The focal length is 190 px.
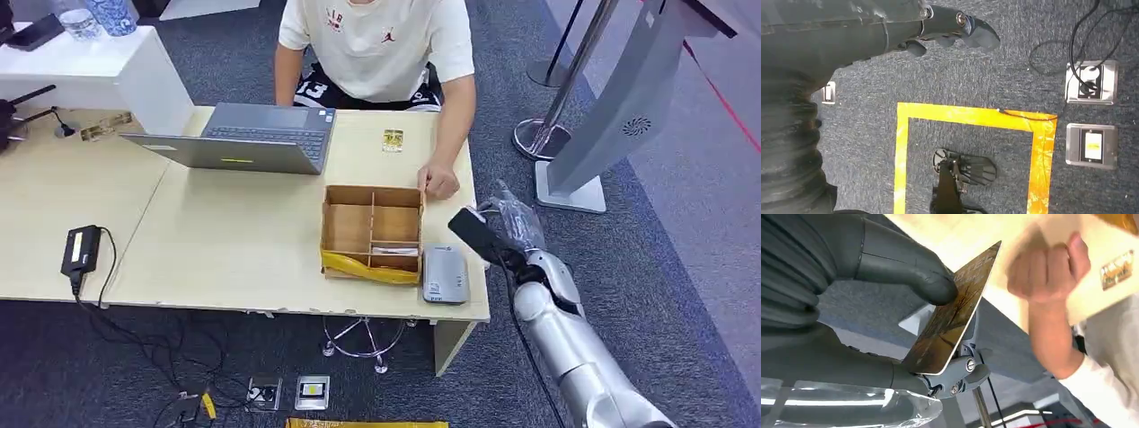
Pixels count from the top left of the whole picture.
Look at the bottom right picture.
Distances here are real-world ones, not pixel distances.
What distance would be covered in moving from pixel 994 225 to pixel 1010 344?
2208mm

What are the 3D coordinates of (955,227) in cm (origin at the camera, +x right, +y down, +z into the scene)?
(0.6, -11.2, 22.7)

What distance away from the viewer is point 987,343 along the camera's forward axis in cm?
214.0

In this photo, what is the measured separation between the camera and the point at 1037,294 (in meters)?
0.268

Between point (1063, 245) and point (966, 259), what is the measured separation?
13.1 centimetres

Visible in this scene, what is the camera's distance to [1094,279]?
376 millimetres

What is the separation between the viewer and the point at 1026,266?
0.274m

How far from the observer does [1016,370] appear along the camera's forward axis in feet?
9.953

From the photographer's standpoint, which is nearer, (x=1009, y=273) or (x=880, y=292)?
(x=1009, y=273)

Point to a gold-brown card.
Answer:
(952, 317)

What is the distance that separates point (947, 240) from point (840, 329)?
1.446 metres

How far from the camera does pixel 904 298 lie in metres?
1.333

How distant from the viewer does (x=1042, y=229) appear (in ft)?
0.854

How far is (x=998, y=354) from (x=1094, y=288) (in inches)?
82.54

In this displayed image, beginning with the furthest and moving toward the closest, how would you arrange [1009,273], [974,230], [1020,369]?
[1020,369], [1009,273], [974,230]

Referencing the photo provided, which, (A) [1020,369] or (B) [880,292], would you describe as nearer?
(B) [880,292]

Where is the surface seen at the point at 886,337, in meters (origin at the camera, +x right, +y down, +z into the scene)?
(-0.540, 0.128, 1.618)

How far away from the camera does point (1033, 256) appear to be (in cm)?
26.6
